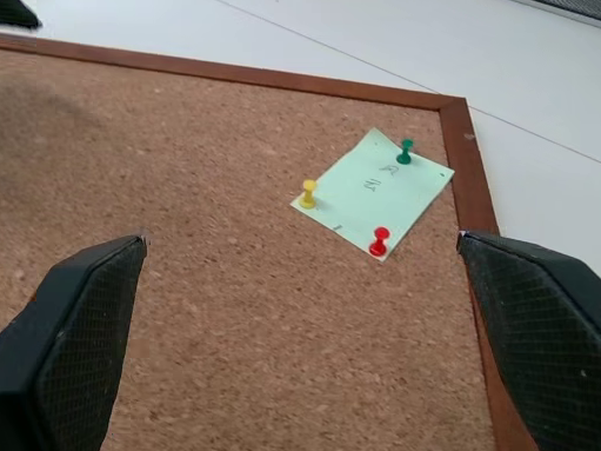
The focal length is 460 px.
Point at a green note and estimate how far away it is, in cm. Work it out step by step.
Position in the image: (371, 194)
Edges: (338, 160), (414, 222)
Size in pixels = √((414 - 338)² + (222 - 160)²) = 98 px
Actual size ≈ 5.1 cm
Depth = focal length × actual size / size in pixels = 460 × 5.1 / 98 = 23.9 cm
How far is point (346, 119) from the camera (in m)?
0.269
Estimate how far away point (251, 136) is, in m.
0.253
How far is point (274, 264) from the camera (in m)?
0.193
